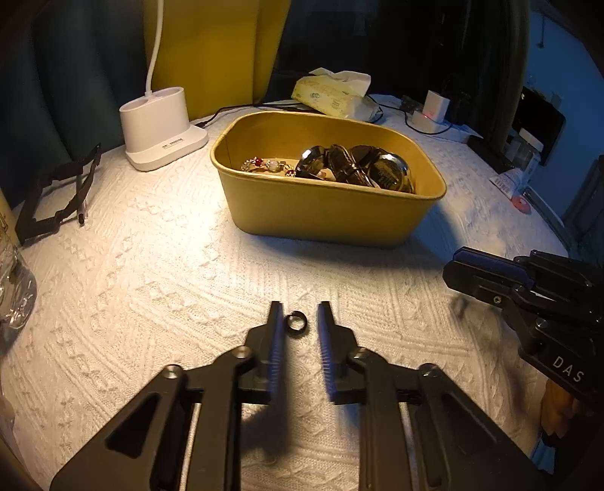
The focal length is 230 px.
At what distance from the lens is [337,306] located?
0.14 metres

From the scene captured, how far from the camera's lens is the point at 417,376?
0.06 meters

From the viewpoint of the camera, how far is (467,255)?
0.386 ft

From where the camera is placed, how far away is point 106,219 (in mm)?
160

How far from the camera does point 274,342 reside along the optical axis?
86mm

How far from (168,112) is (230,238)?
0.20 m

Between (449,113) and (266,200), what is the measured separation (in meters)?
0.48

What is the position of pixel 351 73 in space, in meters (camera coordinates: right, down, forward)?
(0.081, -0.269, 0.281)

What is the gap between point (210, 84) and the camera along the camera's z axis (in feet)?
0.91

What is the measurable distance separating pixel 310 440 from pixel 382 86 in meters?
0.74

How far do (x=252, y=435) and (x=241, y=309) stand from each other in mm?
72

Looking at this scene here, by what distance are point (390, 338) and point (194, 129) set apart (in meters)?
0.32

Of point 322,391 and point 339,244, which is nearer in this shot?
point 322,391

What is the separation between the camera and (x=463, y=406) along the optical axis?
0.144 ft

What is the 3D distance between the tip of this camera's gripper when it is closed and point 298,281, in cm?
1.9

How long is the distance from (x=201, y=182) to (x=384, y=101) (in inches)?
20.04

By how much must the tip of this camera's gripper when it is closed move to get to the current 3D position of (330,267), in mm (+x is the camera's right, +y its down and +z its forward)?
(21, -21, 22)

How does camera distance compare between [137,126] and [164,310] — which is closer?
[164,310]

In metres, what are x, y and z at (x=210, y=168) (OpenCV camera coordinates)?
(-0.091, -0.081, 0.218)

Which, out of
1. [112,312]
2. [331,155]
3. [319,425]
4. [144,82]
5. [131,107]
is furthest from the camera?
[144,82]

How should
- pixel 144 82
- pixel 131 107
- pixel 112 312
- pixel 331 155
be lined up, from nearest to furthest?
pixel 112 312, pixel 331 155, pixel 131 107, pixel 144 82

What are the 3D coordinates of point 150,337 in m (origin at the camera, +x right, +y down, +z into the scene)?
(-0.086, 0.052, 0.107)

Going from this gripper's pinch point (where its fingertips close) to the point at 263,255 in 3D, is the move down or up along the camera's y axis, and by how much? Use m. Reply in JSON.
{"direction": "up", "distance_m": 0.029}

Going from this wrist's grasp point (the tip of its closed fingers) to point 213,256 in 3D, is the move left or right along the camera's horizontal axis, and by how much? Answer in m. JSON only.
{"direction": "left", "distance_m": 0.058}

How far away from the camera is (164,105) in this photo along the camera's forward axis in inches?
8.15

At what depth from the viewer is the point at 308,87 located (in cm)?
30.8
